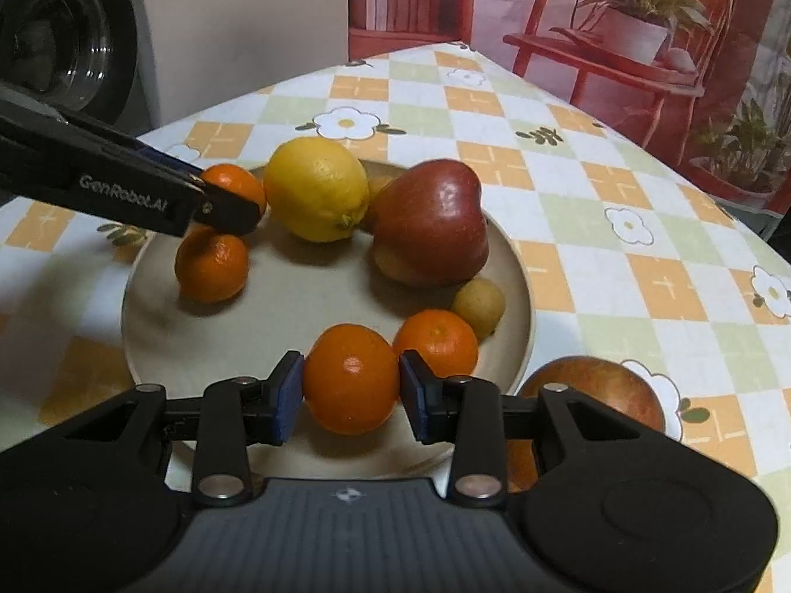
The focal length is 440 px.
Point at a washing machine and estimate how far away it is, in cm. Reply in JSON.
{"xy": [58, 24], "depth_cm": 77.3}
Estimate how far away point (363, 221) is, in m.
0.224
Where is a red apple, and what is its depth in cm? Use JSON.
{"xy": [431, 233], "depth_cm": 18.5}
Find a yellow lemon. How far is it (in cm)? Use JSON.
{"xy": [317, 189], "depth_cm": 20.9}
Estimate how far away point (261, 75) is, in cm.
109.7
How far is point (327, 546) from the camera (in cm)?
4.5
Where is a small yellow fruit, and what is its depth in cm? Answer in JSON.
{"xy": [479, 303], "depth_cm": 18.9}
